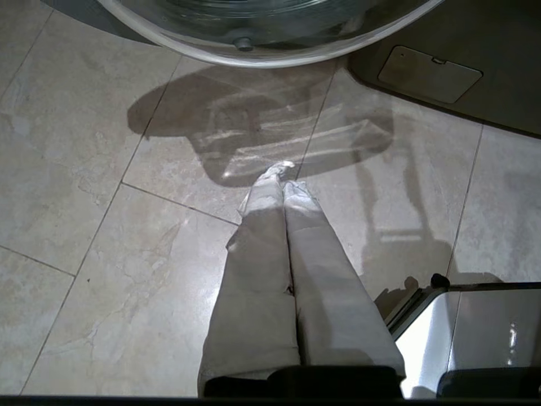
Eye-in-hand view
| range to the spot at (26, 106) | 769 mm |
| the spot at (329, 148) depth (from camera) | 780 mm |
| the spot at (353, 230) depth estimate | 738 mm |
